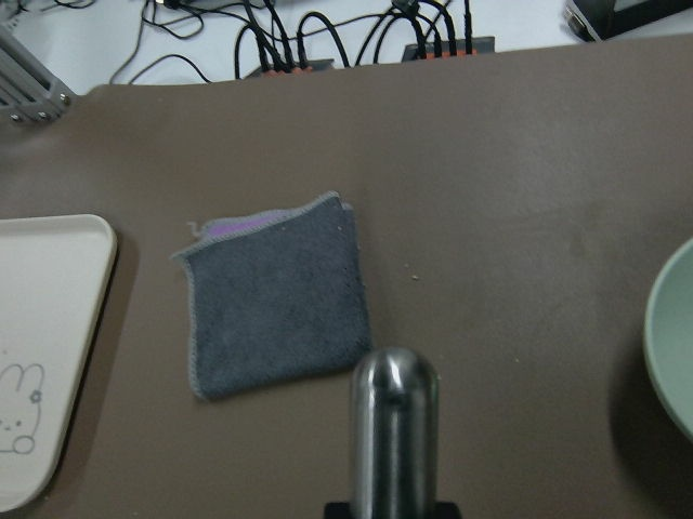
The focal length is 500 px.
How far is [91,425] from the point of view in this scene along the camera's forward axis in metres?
0.34

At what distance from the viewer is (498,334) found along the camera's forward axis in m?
0.30

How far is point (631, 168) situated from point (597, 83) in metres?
0.07

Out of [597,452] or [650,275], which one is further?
[650,275]

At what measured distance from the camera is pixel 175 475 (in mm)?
316

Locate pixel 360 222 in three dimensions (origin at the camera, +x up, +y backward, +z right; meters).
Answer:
(0.026, -0.357, 0.009)

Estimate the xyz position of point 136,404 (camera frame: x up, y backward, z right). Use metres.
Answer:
(-0.101, -0.343, -0.144)

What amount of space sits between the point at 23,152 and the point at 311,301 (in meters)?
0.35

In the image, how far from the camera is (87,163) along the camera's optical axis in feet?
1.48

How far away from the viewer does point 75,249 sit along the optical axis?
41.1 centimetres

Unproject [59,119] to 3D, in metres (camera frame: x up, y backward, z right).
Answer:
(0.134, -0.482, -0.279)

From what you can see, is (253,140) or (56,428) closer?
(56,428)

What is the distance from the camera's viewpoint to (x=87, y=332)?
0.37 meters

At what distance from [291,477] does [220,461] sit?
4.9 cm

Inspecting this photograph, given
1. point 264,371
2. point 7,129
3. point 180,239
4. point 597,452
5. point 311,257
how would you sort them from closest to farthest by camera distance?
point 597,452 → point 264,371 → point 311,257 → point 180,239 → point 7,129

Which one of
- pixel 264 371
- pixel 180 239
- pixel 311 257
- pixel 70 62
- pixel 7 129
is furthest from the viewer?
pixel 70 62

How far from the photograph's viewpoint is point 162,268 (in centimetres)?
38.4

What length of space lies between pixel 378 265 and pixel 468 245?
0.06m

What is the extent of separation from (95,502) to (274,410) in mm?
131

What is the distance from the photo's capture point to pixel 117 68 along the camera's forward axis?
0.67 metres

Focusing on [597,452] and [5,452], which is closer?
[597,452]

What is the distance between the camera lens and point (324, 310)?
0.33 m

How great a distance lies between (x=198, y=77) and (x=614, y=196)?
49.8 centimetres
